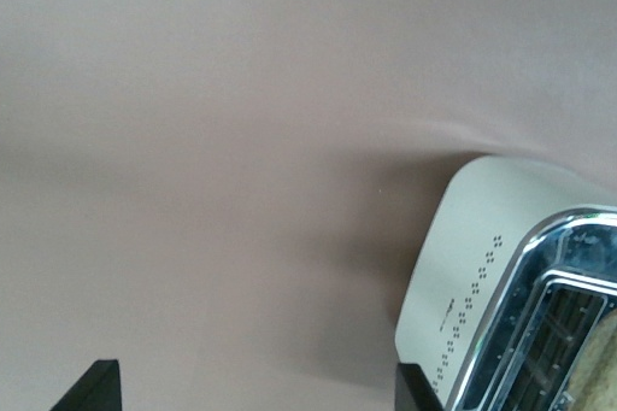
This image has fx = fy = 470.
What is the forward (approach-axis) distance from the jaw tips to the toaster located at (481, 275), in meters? 0.181
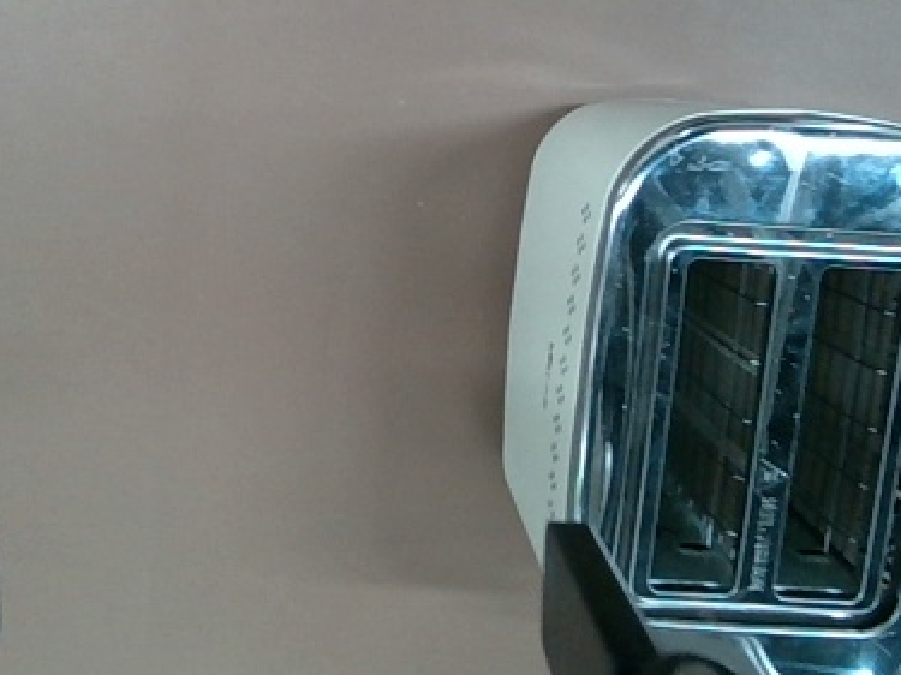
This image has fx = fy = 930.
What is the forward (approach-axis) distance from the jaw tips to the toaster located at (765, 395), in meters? 0.192
